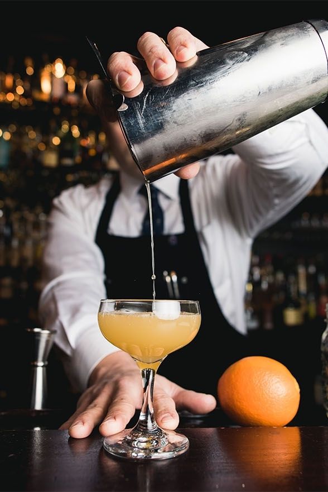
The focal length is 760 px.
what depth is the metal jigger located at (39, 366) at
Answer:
Its depth is about 36.6 in.
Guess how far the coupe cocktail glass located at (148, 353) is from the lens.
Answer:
30.4 in or so.
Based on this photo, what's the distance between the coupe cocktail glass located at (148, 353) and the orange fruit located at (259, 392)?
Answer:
Just about 5.1 in.
